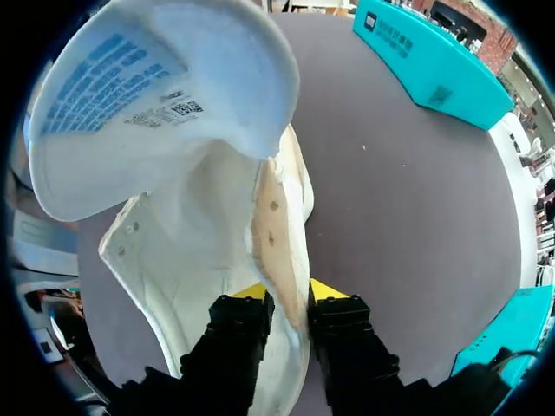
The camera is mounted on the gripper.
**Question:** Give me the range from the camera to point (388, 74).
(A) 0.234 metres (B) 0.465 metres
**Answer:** A

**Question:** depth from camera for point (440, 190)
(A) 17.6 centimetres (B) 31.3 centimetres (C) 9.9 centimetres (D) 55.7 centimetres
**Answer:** A

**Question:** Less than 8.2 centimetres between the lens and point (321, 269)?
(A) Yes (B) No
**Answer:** B

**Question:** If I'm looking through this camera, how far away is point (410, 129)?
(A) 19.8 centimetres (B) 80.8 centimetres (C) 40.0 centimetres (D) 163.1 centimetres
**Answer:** A

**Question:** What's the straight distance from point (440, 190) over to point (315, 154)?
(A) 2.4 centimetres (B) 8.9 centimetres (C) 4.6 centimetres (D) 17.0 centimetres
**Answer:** D

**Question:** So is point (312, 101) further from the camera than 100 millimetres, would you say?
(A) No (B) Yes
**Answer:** B

